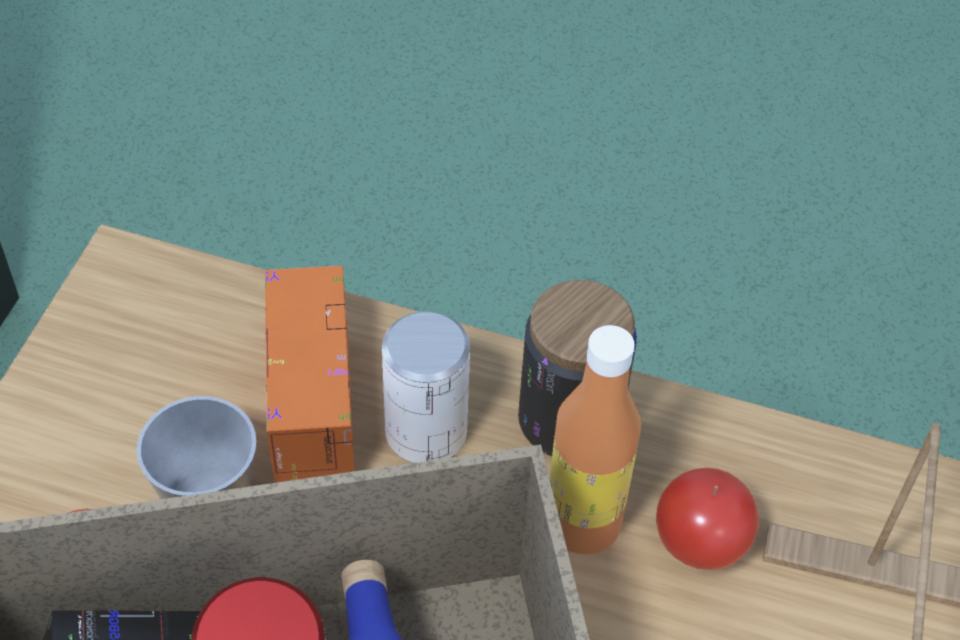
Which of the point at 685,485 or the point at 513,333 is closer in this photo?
the point at 685,485

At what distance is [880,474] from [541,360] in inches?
11.96

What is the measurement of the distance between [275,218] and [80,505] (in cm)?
130.2

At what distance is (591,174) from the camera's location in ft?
8.308

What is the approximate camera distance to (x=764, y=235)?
246.1 cm

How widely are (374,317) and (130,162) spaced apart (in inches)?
52.34

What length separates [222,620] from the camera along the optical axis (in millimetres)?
974

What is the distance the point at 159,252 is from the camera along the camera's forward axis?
1347 millimetres

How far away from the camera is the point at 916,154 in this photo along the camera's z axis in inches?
101.62

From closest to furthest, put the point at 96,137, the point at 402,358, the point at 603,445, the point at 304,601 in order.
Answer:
1. the point at 304,601
2. the point at 603,445
3. the point at 402,358
4. the point at 96,137

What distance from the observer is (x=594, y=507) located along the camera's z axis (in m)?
1.120

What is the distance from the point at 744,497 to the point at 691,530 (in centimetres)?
4.8

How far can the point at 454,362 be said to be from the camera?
1.133m

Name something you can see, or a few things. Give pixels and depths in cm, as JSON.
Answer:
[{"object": "bottle", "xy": [596, 446], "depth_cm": 106.1}, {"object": "box", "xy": [307, 373], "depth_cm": 116.3}]

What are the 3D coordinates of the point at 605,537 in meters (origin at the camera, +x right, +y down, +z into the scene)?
(0.095, 0.165, 1.162)

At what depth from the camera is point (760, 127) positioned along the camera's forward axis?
261.0 centimetres

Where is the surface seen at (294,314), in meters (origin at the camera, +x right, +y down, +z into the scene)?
(-0.145, -0.004, 1.197)

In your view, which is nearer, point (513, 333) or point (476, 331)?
point (476, 331)
